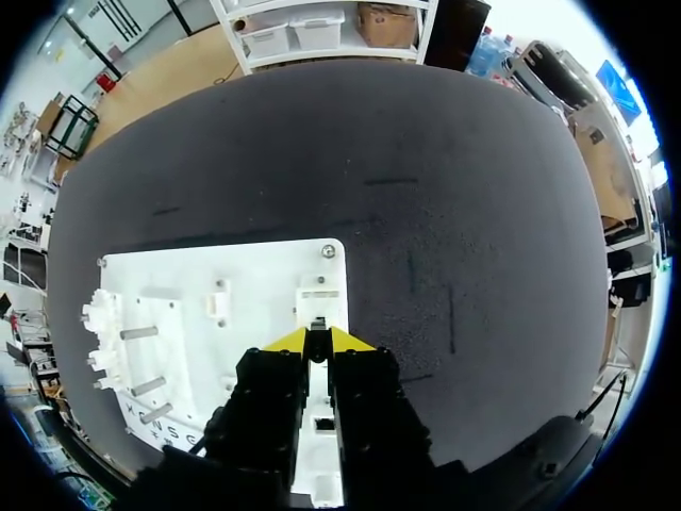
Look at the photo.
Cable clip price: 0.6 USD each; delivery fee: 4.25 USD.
(1) Tell me how far into the scene the spot at (258,102) sits, measured from the camera. Report lengths in cm.
Solution: 19.8
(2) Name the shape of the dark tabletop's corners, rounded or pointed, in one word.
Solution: Rounded
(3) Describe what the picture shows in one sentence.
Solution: A black gripper with yellow tips reaches over a white board with pegs and fittings on a dark table, with shelves and clutter around the room.
(4) Need depth of the spot @ (317,323) from the camera. Report lengths in cm.
Solution: 12.9
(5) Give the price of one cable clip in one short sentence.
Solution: One cable clip costs 0.6 USD.
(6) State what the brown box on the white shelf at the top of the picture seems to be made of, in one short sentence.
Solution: It seems to be made of cardboard.
